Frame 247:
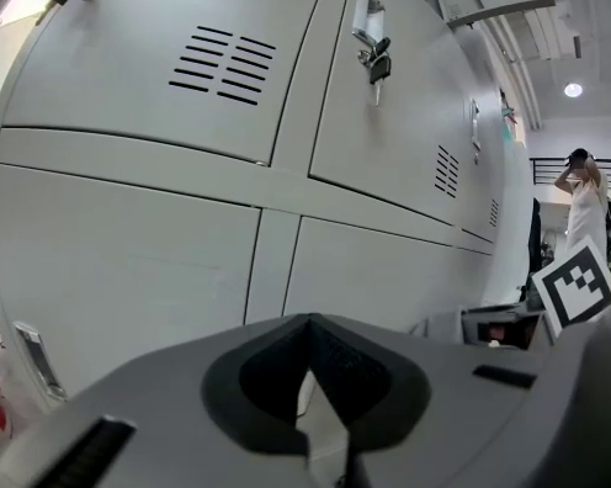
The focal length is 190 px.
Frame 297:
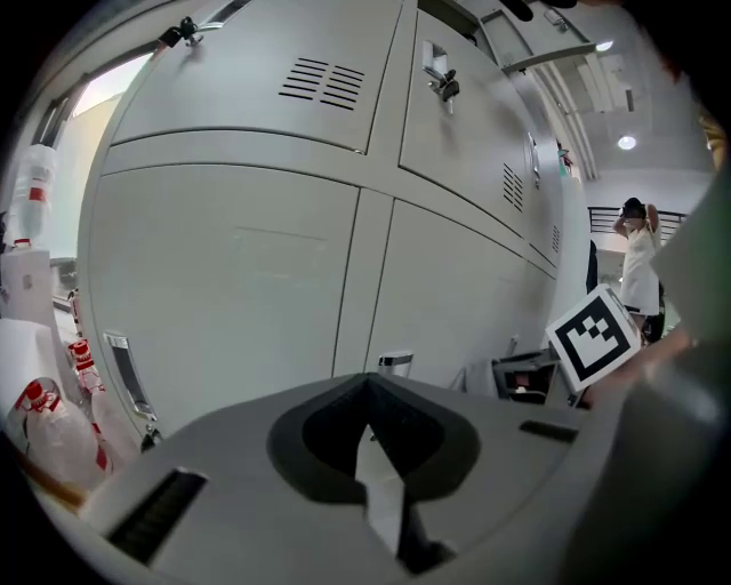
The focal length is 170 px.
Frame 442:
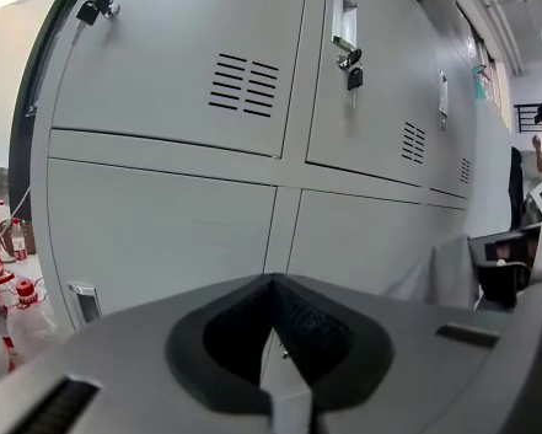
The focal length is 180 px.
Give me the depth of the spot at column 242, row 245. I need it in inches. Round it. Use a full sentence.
As far as I can tell, the spot at column 242, row 245 is 8 in from the camera.

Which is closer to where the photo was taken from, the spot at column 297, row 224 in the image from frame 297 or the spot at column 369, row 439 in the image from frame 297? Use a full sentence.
Of the spot at column 297, row 224 in the image from frame 297 and the spot at column 369, row 439 in the image from frame 297, nearest the camera position is the spot at column 297, row 224 in the image from frame 297.

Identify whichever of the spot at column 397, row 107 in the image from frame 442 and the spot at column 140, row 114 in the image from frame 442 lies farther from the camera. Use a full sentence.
Out of the spot at column 397, row 107 in the image from frame 442 and the spot at column 140, row 114 in the image from frame 442, the one further from the camera is the spot at column 397, row 107 in the image from frame 442.

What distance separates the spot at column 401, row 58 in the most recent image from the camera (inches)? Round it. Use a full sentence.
The spot at column 401, row 58 in the most recent image has a depth from the camera of 8 in.

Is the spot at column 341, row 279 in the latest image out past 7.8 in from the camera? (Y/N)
Y

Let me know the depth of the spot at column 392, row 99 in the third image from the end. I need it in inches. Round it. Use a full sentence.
As far as I can tell, the spot at column 392, row 99 in the third image from the end is 6 in from the camera.

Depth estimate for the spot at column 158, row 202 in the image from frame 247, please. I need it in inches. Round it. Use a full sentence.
The distance from the camera to the spot at column 158, row 202 in the image from frame 247 is 4 in.

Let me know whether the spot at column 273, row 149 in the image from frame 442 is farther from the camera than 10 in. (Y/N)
N

